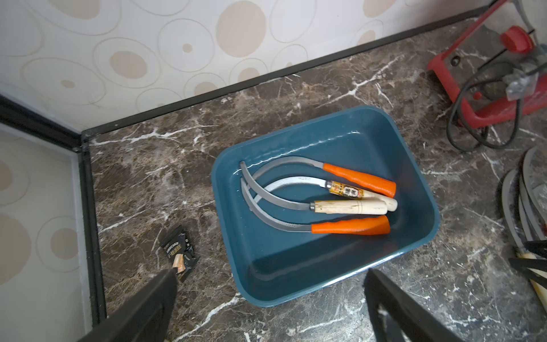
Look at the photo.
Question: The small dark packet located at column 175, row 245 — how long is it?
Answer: ~0.08 m

